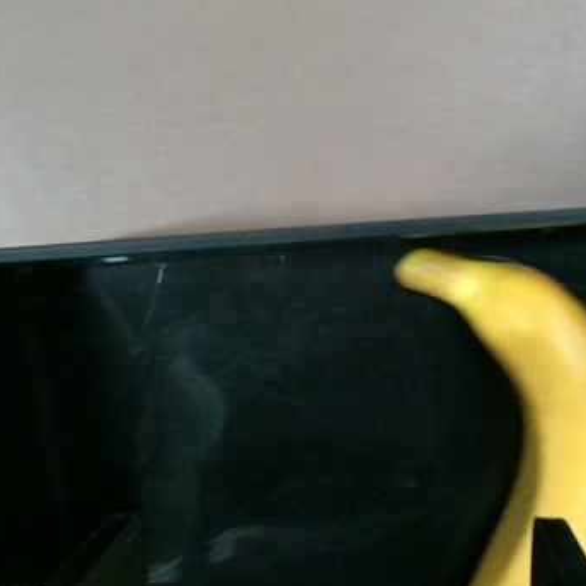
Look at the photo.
I want to know the distance between the gripper fingertips and the banana at (x=540, y=334). Answer in cm. Round it.
12 cm
